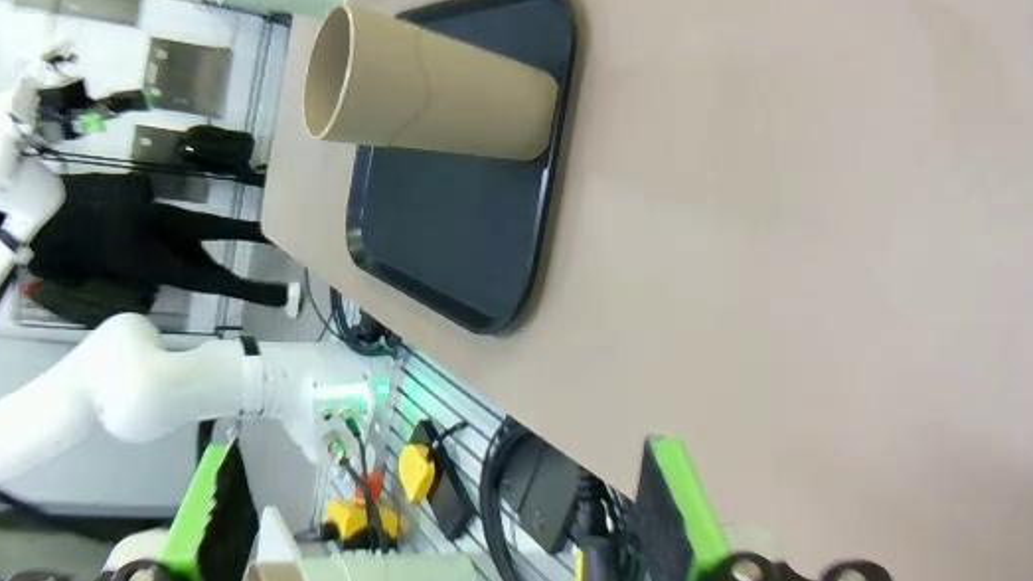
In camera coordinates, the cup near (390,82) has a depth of 402 mm.
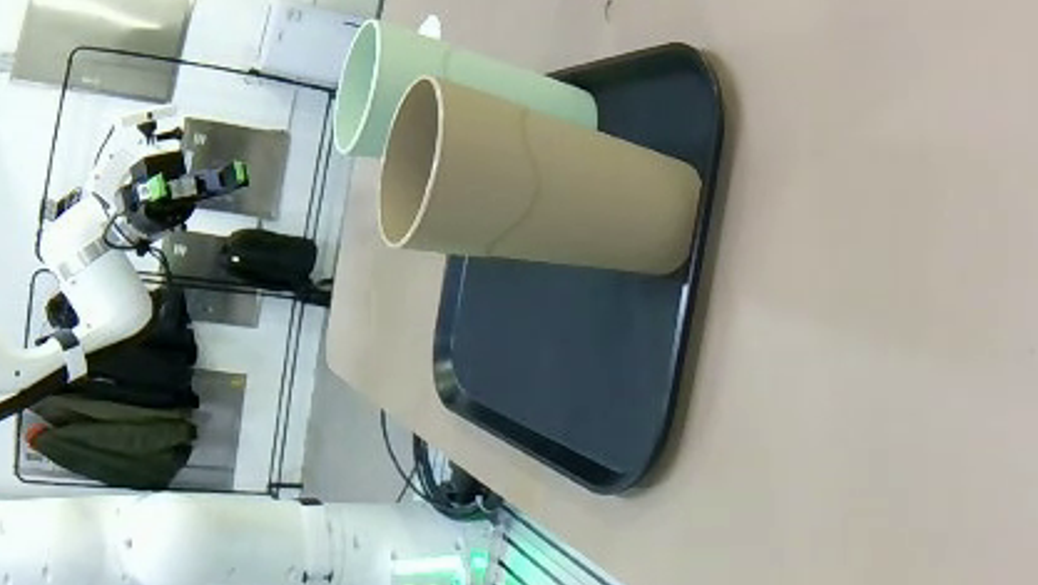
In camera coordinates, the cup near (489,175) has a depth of 402 mm.
